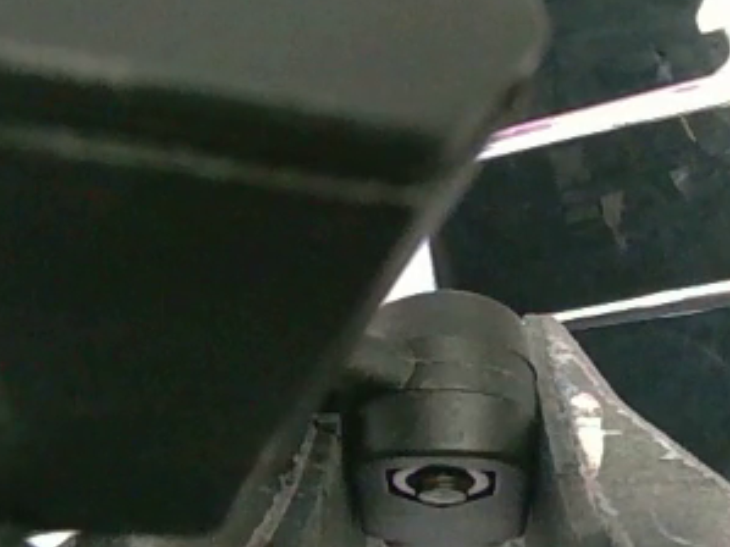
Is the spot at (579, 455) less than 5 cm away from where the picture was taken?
No
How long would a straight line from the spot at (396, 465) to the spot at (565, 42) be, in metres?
0.345 m
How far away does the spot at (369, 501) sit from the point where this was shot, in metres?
0.119 m
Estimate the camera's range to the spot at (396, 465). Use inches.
4.5 in
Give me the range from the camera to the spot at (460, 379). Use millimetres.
113 mm
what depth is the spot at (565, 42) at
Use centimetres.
42.9 cm
